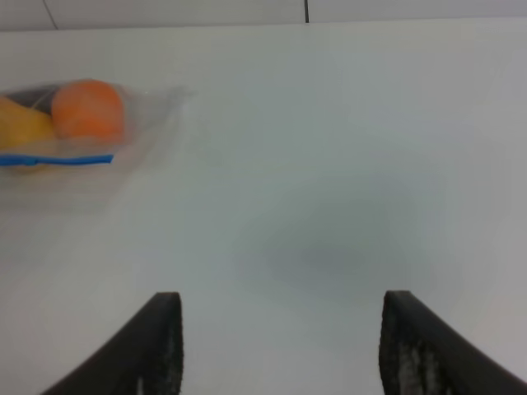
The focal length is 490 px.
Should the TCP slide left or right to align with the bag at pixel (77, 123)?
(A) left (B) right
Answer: (A) left
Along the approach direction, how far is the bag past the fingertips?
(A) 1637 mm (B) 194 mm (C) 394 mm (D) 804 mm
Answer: (C) 394 mm
